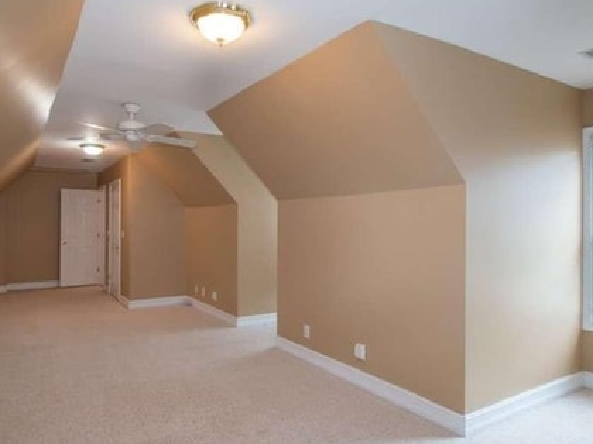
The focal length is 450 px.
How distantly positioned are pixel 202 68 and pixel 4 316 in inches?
209

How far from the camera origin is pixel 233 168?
19.6 feet

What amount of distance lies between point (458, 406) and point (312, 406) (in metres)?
1.02

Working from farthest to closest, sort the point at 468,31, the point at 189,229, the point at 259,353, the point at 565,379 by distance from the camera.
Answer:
1. the point at 189,229
2. the point at 259,353
3. the point at 565,379
4. the point at 468,31

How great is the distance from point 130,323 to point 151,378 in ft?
7.36

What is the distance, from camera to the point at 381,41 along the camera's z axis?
2.59 m

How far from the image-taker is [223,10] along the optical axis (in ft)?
7.40

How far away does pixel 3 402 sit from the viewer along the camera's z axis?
330 cm

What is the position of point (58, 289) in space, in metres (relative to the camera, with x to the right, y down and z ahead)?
(-4.79, 1.36, 8.55)

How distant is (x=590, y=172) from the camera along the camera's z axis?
13.1 ft

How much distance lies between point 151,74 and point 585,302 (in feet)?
13.3

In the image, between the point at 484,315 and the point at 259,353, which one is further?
the point at 259,353

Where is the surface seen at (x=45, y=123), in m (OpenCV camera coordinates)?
(-2.70, -1.06, 4.51)

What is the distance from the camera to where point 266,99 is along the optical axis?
3.55 m

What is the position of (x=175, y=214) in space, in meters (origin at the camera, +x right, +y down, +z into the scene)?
(-2.07, -0.12, 7.41)

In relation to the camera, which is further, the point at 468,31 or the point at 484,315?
the point at 484,315

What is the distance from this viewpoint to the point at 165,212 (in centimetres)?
732

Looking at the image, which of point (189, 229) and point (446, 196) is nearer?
point (446, 196)

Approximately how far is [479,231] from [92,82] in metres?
3.13

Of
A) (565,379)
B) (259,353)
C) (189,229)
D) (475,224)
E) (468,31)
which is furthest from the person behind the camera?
(189,229)

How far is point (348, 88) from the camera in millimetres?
2994

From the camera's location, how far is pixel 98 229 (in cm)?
916

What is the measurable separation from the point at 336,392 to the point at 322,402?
25 cm
